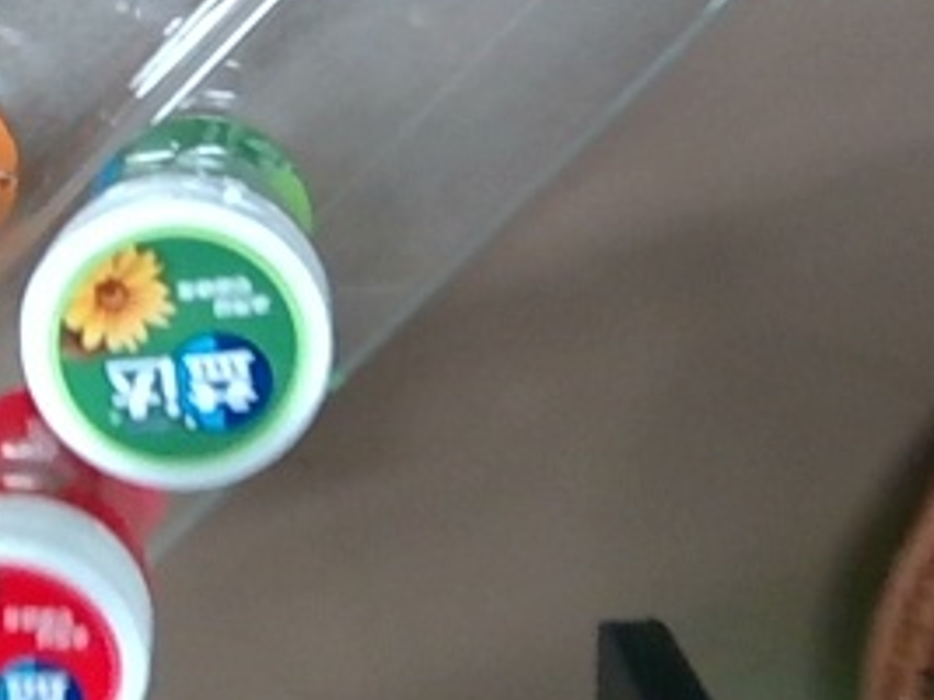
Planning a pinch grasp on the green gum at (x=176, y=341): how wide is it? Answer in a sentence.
The span of the green gum at (x=176, y=341) from edge to edge is 5.5 cm.
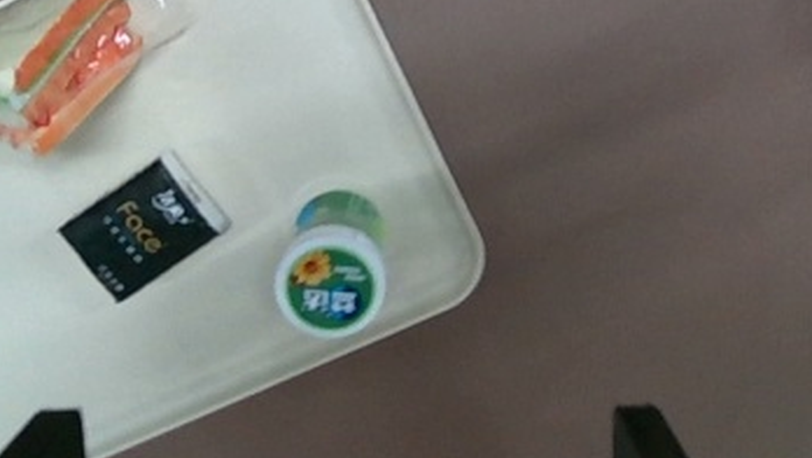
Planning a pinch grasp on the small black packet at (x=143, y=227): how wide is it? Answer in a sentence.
The span of the small black packet at (x=143, y=227) from edge to edge is 7.1 cm.
